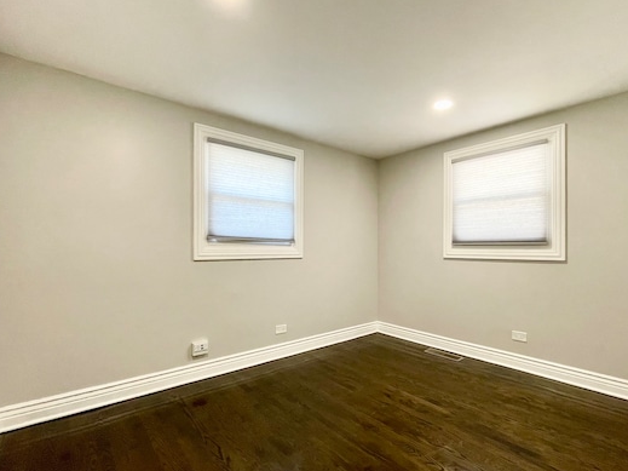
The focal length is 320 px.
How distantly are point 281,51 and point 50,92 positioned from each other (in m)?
1.74

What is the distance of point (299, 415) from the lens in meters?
2.30

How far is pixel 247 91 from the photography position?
109 inches

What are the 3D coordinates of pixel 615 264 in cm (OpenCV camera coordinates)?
(258, 25, 250)

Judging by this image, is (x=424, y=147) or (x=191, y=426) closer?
(x=191, y=426)

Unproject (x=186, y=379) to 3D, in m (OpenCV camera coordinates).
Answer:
(-1.15, 1.33, 2.96)

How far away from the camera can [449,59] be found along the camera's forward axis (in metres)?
2.22

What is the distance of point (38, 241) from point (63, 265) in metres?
0.23

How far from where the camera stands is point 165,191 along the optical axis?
9.73 ft

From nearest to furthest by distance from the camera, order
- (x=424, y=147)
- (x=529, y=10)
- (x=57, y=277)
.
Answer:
(x=529, y=10) < (x=57, y=277) < (x=424, y=147)

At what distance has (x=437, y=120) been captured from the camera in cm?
326

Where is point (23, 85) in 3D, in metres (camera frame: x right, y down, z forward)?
(-2.02, -1.04, 2.43)

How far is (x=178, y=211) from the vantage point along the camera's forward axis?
3027 millimetres

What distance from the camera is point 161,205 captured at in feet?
9.64

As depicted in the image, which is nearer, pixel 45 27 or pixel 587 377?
pixel 45 27

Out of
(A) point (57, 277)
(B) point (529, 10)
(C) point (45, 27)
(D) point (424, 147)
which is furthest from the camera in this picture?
(D) point (424, 147)

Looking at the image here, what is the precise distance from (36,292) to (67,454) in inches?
44.2

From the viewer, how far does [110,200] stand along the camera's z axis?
106 inches

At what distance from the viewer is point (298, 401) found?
8.28ft

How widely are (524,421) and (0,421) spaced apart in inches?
141

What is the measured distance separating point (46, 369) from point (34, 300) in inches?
20.0

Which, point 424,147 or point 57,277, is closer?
point 57,277

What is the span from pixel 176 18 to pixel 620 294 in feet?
12.6
